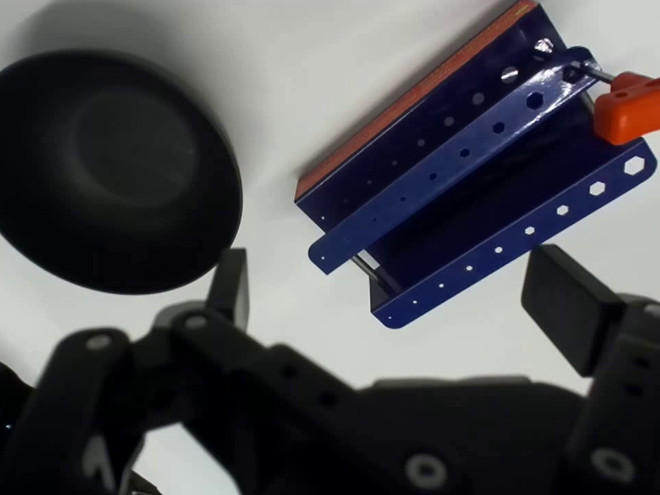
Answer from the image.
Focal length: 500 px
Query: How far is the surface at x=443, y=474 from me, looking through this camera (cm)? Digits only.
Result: 6.8
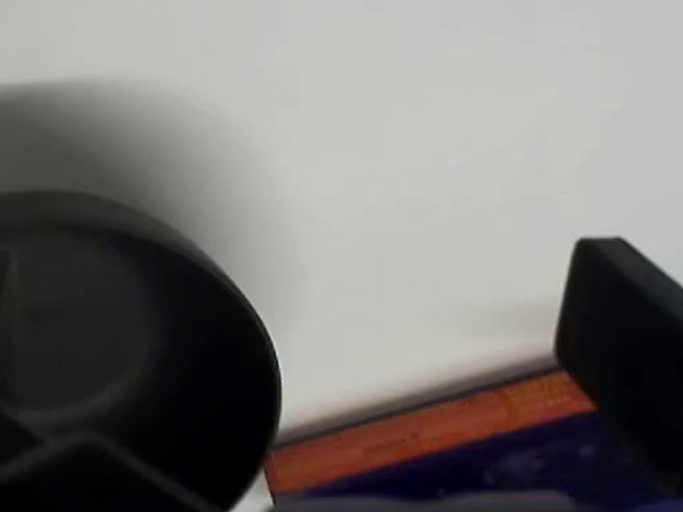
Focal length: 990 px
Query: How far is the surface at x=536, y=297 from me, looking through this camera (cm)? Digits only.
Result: 44.8
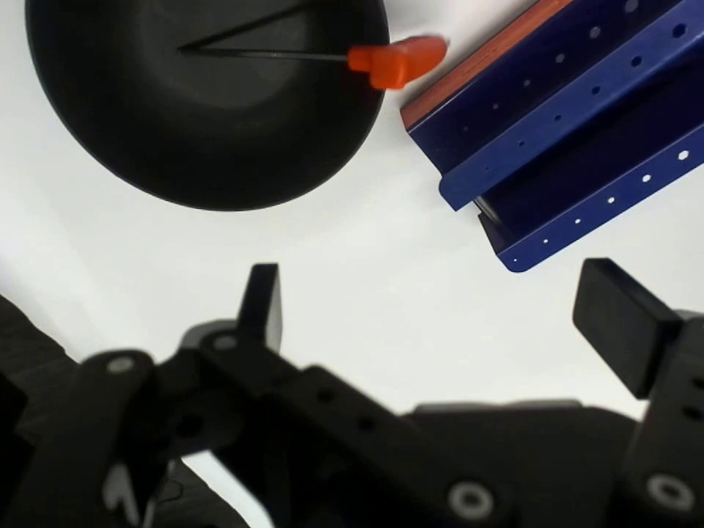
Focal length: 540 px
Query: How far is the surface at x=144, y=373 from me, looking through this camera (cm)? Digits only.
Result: 10.0
